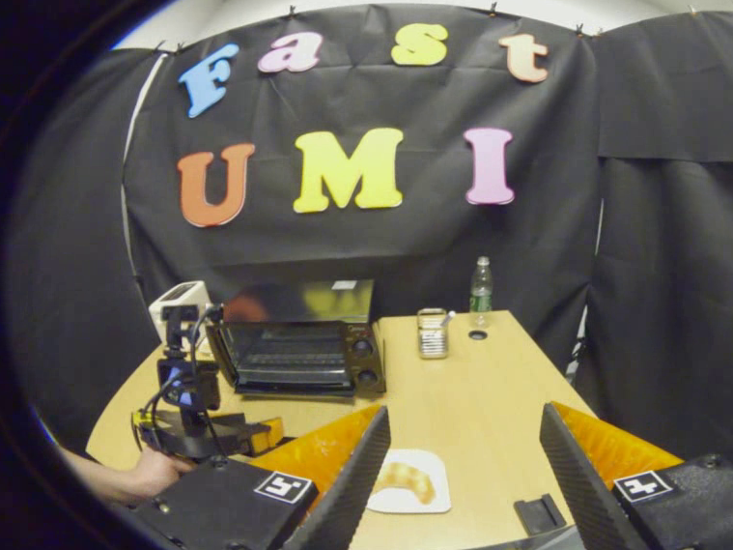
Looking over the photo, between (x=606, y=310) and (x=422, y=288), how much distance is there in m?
0.685

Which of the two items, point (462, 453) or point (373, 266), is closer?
point (462, 453)

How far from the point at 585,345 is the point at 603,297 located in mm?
259

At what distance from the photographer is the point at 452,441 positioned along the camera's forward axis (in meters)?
0.449

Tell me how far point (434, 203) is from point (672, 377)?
3.256 ft

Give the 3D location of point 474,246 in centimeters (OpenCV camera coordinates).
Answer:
(35.8, -11.3, 98.2)

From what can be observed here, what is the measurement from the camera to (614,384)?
76.3cm

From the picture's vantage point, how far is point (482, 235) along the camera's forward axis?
0.972 metres

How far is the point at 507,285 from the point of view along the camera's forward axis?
3.315ft

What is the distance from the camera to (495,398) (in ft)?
1.753

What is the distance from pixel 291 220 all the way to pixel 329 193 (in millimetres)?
164

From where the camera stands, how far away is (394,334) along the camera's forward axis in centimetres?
84.7

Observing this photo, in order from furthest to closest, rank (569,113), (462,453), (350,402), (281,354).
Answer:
(569,113)
(281,354)
(350,402)
(462,453)

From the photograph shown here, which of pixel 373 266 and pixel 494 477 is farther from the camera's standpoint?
pixel 373 266

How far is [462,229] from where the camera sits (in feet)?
3.172

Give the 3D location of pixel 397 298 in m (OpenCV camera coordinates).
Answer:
(0.105, 0.089, 1.045)

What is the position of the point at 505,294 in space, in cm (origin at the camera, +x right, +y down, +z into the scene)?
(49.6, 7.8, 102.1)

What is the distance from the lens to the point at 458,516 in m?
0.291

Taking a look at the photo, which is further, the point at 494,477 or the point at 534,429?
the point at 534,429

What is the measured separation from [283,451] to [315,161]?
1013 millimetres

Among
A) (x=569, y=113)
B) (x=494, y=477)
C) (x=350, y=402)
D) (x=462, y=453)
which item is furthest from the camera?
(x=569, y=113)

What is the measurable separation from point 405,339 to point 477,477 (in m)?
0.486

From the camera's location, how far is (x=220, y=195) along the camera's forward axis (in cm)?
96.7
